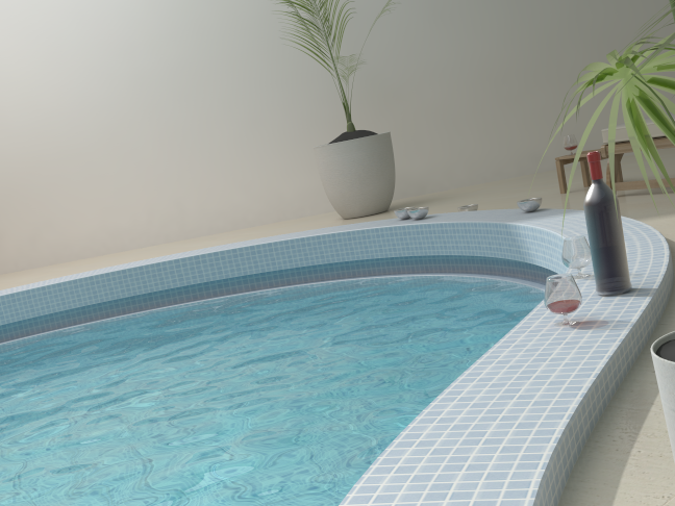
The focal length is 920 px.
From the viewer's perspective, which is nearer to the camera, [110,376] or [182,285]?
[110,376]

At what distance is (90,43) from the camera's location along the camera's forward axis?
28.5 ft

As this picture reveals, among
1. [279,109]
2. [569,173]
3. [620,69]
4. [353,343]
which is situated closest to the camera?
[620,69]

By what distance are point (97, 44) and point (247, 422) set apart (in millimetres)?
6192

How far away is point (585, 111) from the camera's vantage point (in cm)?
855

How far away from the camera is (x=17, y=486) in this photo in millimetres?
3155

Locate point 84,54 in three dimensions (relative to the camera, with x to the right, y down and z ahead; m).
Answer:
(-2.39, -1.87, 8.71)

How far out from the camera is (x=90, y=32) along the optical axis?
868 cm

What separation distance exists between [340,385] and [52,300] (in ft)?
11.2

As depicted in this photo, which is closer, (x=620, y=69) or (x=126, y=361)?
(x=620, y=69)

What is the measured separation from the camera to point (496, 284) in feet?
16.7

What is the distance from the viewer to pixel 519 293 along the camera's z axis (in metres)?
4.76

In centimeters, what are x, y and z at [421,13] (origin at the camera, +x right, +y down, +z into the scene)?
(76, -219, 850)

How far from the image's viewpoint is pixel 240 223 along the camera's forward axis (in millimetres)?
8852

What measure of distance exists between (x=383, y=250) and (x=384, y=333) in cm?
161

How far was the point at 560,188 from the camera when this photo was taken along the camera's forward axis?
21.5ft

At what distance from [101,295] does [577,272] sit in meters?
4.09

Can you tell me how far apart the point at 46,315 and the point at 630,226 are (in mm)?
4199

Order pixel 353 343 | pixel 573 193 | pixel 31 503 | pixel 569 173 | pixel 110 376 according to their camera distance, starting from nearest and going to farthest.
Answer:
1. pixel 31 503
2. pixel 353 343
3. pixel 110 376
4. pixel 573 193
5. pixel 569 173

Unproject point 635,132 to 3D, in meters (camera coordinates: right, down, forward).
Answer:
(0.53, -0.21, 1.66)

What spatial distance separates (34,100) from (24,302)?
3093mm

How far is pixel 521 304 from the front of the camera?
4488 millimetres

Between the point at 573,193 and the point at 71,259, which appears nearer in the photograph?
the point at 573,193
